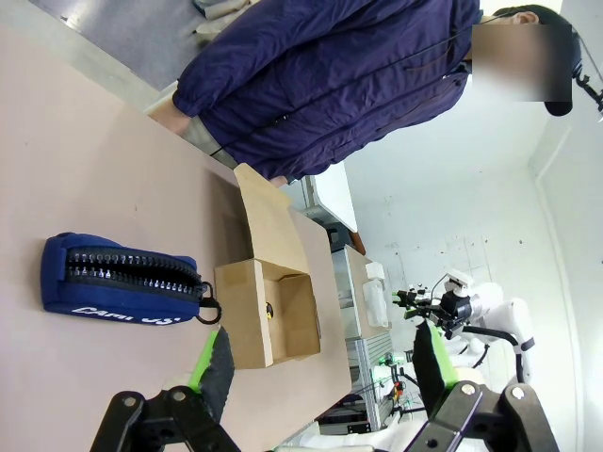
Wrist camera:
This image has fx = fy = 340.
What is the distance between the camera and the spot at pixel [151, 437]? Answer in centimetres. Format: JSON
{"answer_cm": 8.8}
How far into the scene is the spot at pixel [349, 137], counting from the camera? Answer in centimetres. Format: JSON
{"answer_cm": 75.5}
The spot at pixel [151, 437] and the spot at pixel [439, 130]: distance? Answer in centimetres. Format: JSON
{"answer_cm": 263.7}
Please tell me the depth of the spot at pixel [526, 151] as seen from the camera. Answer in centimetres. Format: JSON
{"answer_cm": 271.1}
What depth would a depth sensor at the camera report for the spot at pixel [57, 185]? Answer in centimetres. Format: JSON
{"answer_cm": 33.6}
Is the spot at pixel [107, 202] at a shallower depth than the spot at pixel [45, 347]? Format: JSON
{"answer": false}
